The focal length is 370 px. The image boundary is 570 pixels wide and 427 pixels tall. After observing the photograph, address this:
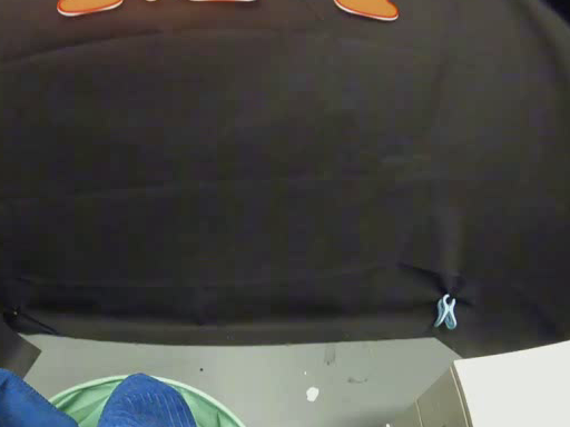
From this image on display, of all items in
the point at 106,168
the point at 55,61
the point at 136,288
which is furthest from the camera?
the point at 136,288

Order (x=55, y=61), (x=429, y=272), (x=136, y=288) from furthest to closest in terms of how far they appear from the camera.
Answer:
(x=429, y=272), (x=136, y=288), (x=55, y=61)

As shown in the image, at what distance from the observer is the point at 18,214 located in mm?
647

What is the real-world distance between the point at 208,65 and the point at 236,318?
0.817 meters

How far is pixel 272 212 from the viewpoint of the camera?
864 millimetres

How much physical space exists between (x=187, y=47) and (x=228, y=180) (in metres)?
0.336

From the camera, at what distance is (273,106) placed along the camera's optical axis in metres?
0.719

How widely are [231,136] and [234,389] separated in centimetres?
82.2

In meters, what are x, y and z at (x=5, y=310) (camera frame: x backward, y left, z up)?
(-0.794, 0.835, -0.313)

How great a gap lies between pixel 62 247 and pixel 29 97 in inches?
16.91

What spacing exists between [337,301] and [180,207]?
0.634 m

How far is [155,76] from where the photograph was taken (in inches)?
23.64

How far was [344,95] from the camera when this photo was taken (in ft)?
2.479

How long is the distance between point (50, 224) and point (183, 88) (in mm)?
464

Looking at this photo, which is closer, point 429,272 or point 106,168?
point 106,168

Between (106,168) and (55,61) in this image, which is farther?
(106,168)

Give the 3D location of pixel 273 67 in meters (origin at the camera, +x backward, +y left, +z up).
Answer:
(-0.672, -0.004, 0.333)

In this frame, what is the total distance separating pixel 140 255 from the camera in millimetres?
820

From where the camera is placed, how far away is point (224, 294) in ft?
3.200

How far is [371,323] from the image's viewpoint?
1.212m

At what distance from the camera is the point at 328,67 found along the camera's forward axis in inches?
27.98

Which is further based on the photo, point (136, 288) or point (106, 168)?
point (136, 288)

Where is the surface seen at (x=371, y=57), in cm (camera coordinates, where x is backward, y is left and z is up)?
(-72.6, -22.8, 39.9)
